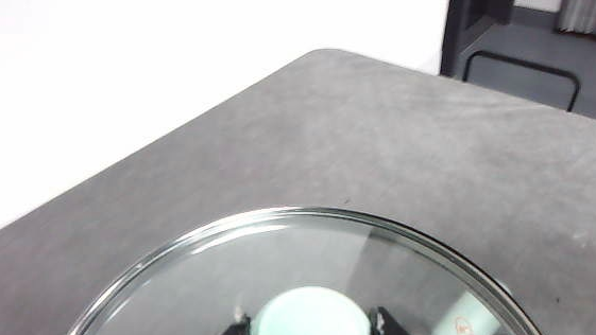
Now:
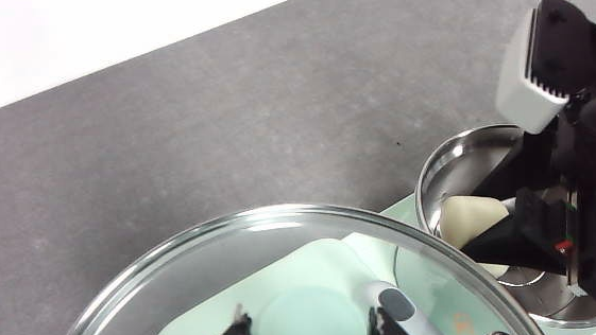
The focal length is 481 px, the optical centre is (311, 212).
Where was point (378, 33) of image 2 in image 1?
[179, 201]
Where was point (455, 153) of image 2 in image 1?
out of view
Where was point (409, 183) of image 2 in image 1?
out of view
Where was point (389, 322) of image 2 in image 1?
on the gripper
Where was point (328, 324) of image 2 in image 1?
moved
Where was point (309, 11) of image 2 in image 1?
[96, 194]
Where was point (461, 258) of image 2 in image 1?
moved
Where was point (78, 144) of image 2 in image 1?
out of view
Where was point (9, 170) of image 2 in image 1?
out of view
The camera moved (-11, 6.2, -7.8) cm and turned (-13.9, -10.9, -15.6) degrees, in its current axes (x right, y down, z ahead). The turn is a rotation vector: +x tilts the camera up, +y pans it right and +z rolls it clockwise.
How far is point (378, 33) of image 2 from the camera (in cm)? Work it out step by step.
Same point in image 1: (179, 201)
Lens distortion: small
Corrected for the turn = (179, 201) rotated by (13.9, 10.9, 15.6) degrees = (293, 61)
Parallax in x = 293 − 378 = -85 px
Pixels from centre = 293 − 311 = -18 px
Depth = (focal length × move right − pixels from centre × move ahead) ÷ parallax = (481 × (-11) − (-18) × (-7.8)) ÷ (-85) = (-5291 − 140.4) ÷ (-85) = -5431.4 ÷ (-85) = 63.9 cm
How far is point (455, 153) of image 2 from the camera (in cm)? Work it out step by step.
Same point in image 1: out of view, so can't triangulate
Depth by eye ≈ 34.9 cm
